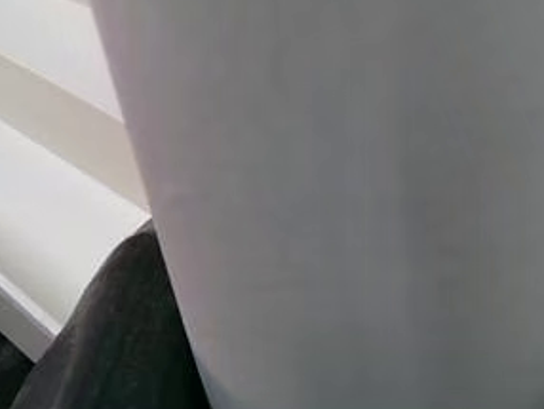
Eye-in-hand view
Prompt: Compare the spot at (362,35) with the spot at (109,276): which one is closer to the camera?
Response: spot at (362,35)

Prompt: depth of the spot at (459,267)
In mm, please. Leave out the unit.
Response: 52

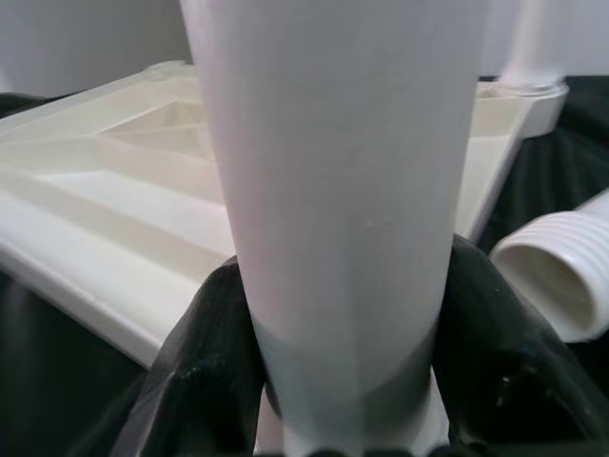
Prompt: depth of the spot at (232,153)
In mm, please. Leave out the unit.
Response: 53

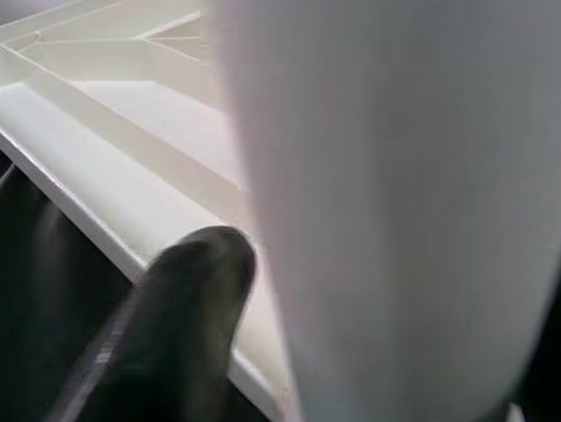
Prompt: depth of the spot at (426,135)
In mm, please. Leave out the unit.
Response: 50

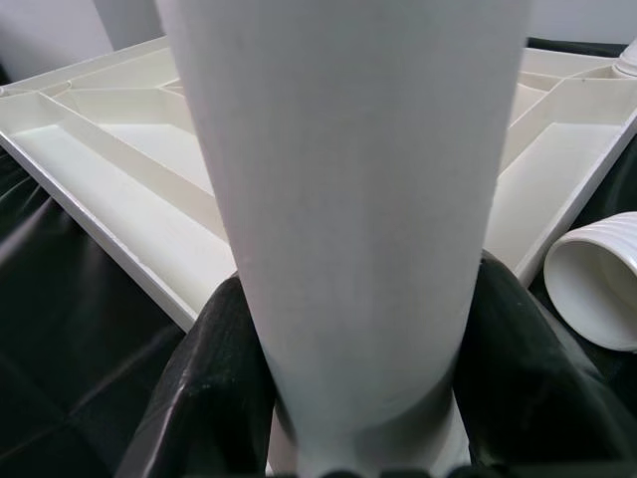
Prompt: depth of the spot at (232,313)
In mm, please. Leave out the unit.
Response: 64

